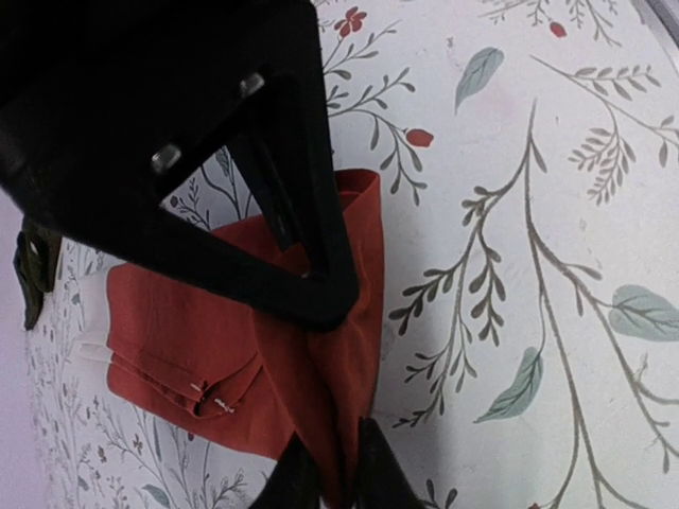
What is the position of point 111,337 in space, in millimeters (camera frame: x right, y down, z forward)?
(-152, 60, 209)

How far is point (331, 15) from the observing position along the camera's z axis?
15.8cm

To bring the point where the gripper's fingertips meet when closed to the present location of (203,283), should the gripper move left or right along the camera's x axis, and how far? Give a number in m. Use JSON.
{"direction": "left", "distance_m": 0.025}

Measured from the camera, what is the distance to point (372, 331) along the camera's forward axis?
0.372 ft

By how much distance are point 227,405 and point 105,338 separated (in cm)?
14.3

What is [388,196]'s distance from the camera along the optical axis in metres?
0.126

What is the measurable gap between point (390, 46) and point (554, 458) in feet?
0.537

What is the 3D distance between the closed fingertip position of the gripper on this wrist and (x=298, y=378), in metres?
0.020

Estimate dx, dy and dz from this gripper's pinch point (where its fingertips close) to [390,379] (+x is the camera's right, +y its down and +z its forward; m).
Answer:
(0.018, -0.009, 0.021)

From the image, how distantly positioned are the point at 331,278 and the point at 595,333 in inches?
3.05

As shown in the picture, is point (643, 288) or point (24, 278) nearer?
point (643, 288)

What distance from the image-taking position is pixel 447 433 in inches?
3.97

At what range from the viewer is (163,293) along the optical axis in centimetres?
17.7

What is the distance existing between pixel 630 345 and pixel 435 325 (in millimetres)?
62

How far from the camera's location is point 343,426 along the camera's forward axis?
82mm

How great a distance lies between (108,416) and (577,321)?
29.3cm

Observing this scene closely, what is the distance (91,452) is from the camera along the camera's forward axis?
23.3 centimetres

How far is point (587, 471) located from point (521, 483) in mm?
21

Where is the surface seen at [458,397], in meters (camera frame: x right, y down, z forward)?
(0.038, 0.046, 0.102)

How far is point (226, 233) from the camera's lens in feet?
0.503

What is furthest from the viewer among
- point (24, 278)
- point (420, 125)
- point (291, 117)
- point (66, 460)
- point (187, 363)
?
point (24, 278)

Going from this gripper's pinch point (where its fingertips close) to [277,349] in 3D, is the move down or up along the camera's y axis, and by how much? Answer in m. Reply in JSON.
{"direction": "up", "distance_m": 0.024}

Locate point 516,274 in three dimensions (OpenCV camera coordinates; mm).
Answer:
(54, 7, 99)

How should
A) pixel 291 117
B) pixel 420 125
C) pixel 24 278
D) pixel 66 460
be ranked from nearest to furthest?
pixel 291 117 < pixel 420 125 < pixel 66 460 < pixel 24 278

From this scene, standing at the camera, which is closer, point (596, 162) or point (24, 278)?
point (596, 162)

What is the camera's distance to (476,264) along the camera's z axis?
0.348ft
